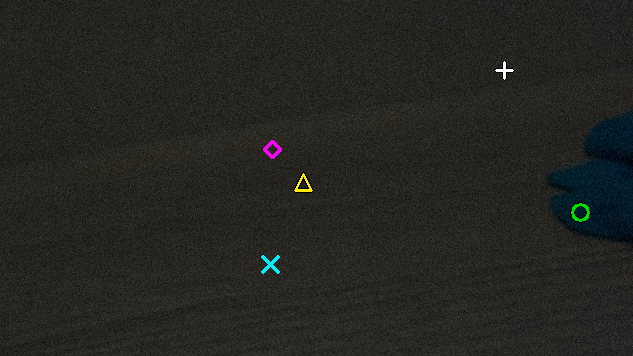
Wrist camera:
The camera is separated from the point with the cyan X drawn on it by 434 mm.
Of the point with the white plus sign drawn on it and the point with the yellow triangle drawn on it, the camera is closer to the point with the yellow triangle drawn on it.
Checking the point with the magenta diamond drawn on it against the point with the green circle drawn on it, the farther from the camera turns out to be the point with the magenta diamond drawn on it.
